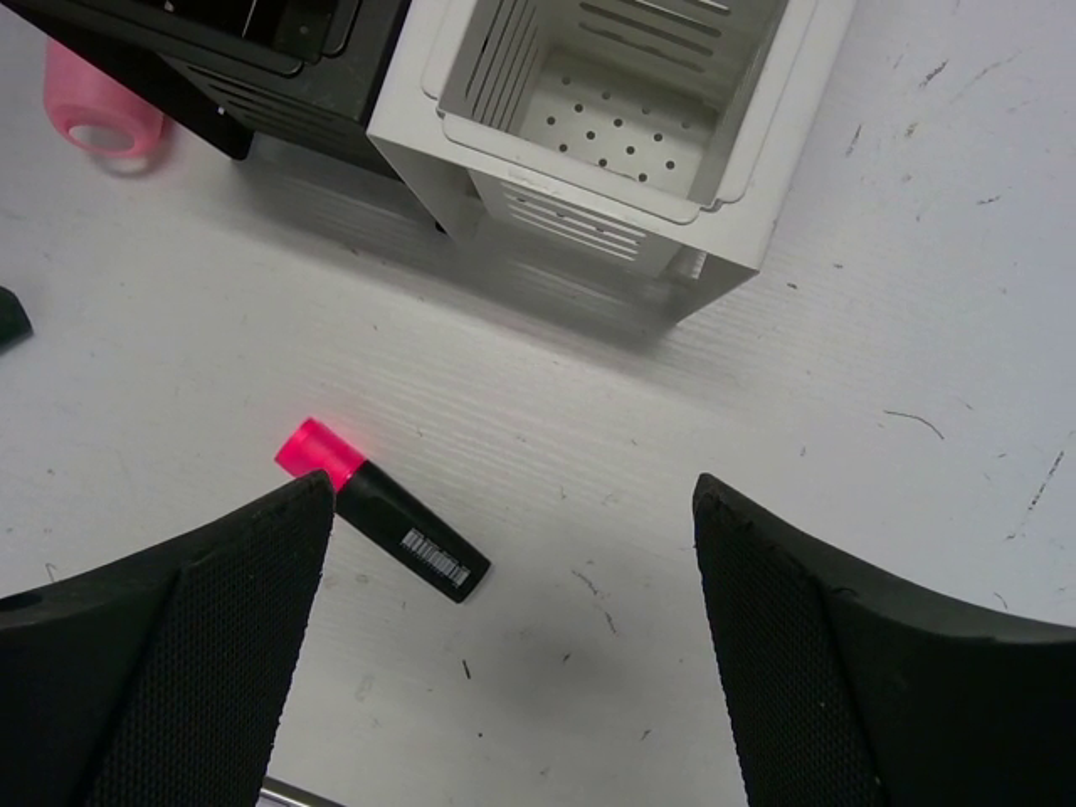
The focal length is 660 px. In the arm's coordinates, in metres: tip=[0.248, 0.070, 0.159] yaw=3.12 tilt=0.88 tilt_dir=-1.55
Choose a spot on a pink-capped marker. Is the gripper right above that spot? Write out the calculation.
Pink-capped marker: at (375, 505)
Going straight down, the gripper lands at: (539, 446)
Offset right in the picture ~ -0.069 m
Offset up in the picture ~ -0.026 m
Picture right, in the arm's axes = (cos(yaw), sin(yaw)) = (cos(3.12), sin(3.12)) = (-1.000, 0.022)
Picture up, in the arm's axes = (-sin(yaw), cos(yaw)) = (-0.022, -1.000)
Move = offset right * picture right + offset up * picture up = -0.069 * (-1.000, 0.022) + (-0.026) * (-0.022, -1.000) = (0.070, 0.024) m
Target = tip + move = (0.248, 0.070) + (0.070, 0.024) = (0.318, 0.094) m
Distance to move = sqrt(0.070**2 + 0.024**2) = 0.074 m
Lined up (within 0.02 m)? 0.074 >= 0.02, so no
